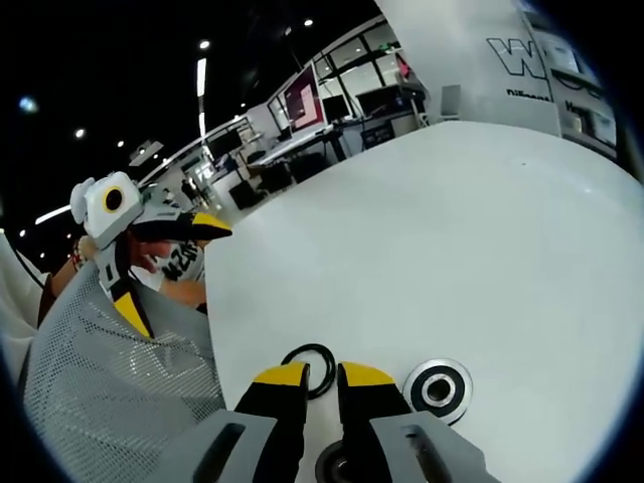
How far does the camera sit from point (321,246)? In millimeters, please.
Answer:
276 millimeters
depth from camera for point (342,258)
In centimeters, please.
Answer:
24.1 centimeters
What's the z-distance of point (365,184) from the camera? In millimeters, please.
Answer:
391 millimeters
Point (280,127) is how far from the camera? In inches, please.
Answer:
179.3 inches
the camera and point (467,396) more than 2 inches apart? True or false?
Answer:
true
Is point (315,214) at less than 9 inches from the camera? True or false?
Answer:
false
